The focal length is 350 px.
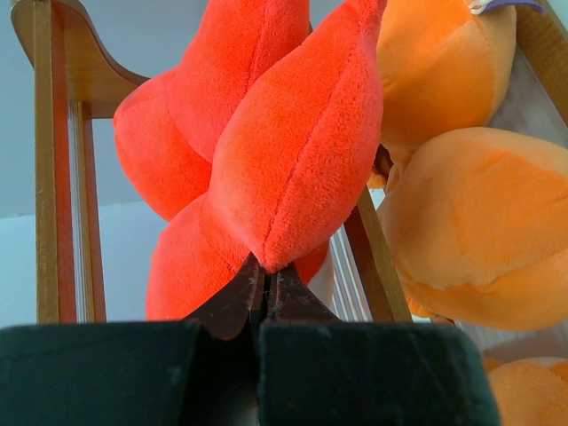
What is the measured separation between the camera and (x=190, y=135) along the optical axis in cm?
19.4

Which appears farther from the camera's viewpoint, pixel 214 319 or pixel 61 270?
pixel 61 270

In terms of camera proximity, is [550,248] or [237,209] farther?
[550,248]

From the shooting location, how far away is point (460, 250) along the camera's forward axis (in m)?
0.16

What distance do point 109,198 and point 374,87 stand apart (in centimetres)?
46.1

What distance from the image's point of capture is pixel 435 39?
183 millimetres

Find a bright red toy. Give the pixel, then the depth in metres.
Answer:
(294,151), 0.112 metres

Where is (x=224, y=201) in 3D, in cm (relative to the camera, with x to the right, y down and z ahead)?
(-2.1, -0.6, 12.1)

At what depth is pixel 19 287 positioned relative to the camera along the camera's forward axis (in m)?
0.41

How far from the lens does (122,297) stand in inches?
17.15

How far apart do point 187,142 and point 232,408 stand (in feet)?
0.54

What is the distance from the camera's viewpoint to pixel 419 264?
17.8cm

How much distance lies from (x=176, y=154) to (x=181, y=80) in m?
0.04

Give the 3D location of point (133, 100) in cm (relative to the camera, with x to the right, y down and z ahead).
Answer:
(-9.7, -7.5, 22.0)

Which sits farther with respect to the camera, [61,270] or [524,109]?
[524,109]

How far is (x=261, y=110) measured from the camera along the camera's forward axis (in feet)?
0.39

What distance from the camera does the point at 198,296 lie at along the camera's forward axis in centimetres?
14.6
